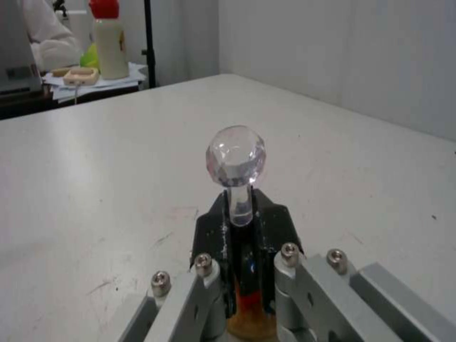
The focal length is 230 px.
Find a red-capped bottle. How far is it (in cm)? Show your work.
Position in the image: (108, 40)
Edges: (94, 41), (123, 36)
Span in the image = √((123 - 94)² + (41 - 36)²) = 29 px
Real span ≈ 8.8 cm
Distance from the camera = focal length × real span / span in the image = 230 × 8.8 / 29 = 69.8 cm
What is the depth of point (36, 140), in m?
0.309
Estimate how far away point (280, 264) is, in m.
0.079
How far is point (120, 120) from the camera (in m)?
0.364
